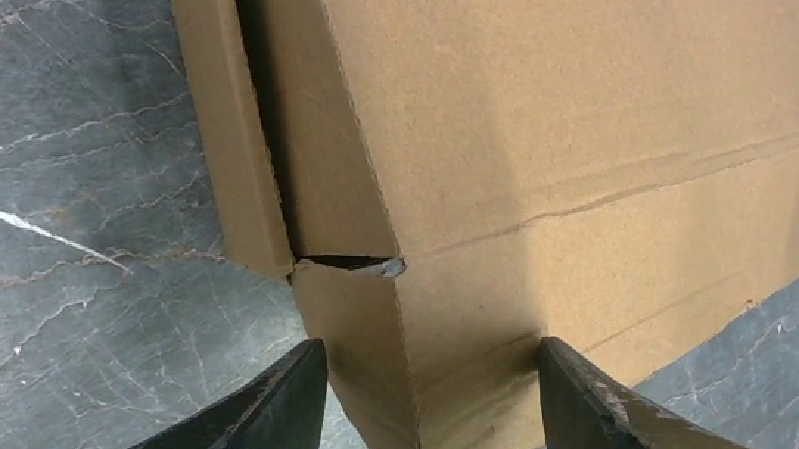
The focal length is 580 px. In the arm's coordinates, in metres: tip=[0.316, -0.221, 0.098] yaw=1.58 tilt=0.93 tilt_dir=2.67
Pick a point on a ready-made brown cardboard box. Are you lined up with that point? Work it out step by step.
Ready-made brown cardboard box: pixel (593, 136)
Where the gripper would land if it went straight down: (424, 350)
Gap right in the image ≈ 0.045 m
Gap up in the image ≈ 0.056 m
Image right, in the arm's axes = (cos(yaw), sin(yaw)) = (cos(1.58), sin(1.58)) = (-0.009, 1.000)
Image up, in the arm's axes = (-sin(yaw), cos(yaw)) = (-1.000, -0.009)
Move = gap right × image right + gap up × image up = 0.045 × (-0.009, 1.000) + 0.056 × (-1.000, -0.009) = (-0.056, 0.044) m
Target = tip + move = (0.316, -0.221) + (-0.056, 0.044) = (0.260, -0.177) m
Distance to move = √((-0.056)² + 0.044²) = 0.071 m
Lined up (within 0.02 m)? 0.071 ≥ 0.02, so no
